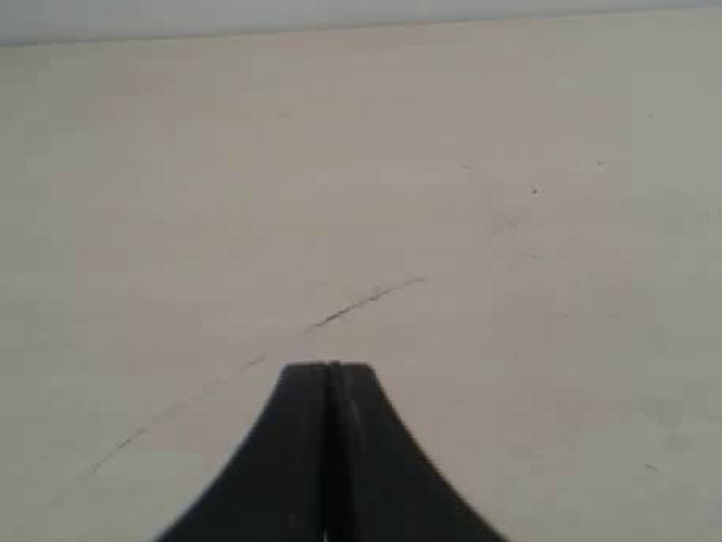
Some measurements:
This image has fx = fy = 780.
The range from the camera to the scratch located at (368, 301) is 39.1 cm.
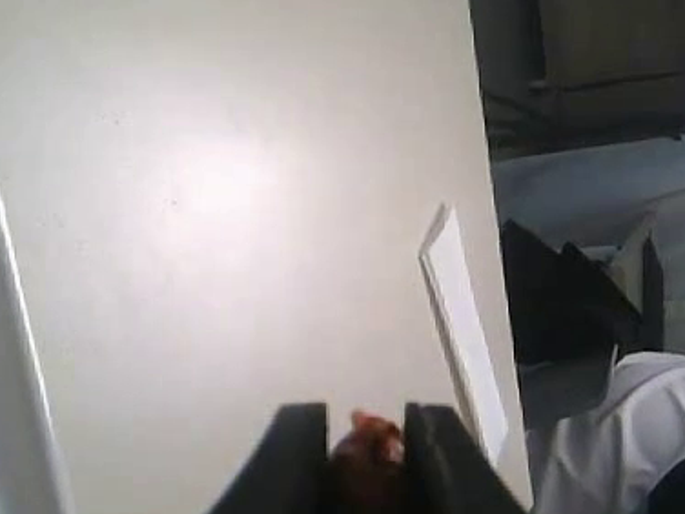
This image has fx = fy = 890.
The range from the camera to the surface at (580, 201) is 204.8 cm.
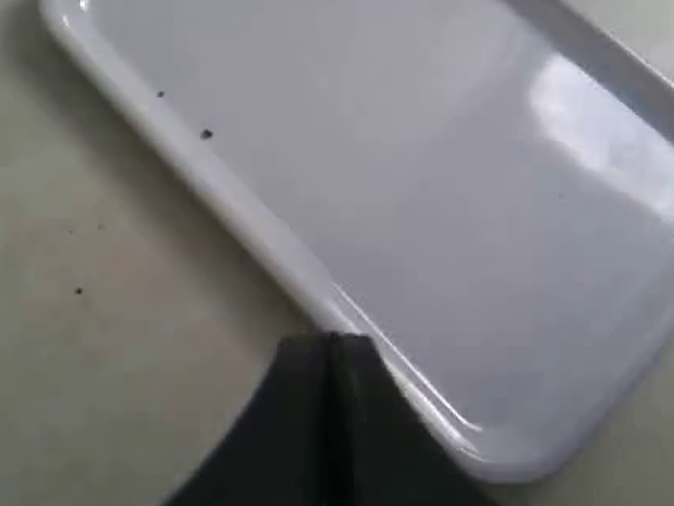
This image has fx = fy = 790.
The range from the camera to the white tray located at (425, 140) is 31.4 cm.
